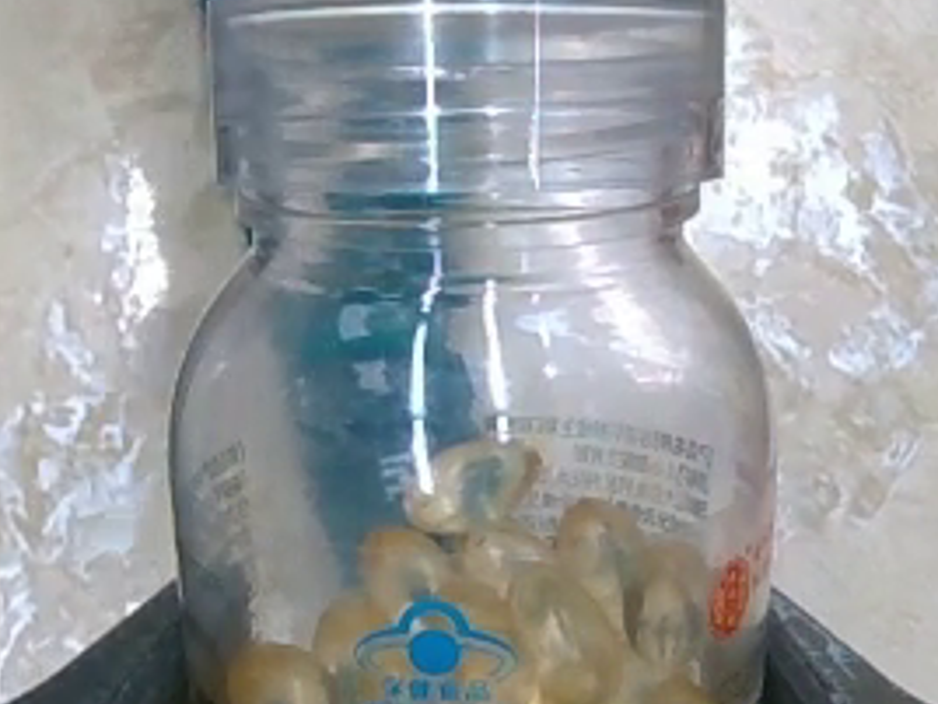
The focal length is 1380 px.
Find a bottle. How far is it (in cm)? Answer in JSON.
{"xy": [474, 418], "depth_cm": 9.7}
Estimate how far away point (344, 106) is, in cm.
9.3
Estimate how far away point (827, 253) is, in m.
0.312
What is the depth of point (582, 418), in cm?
9.8
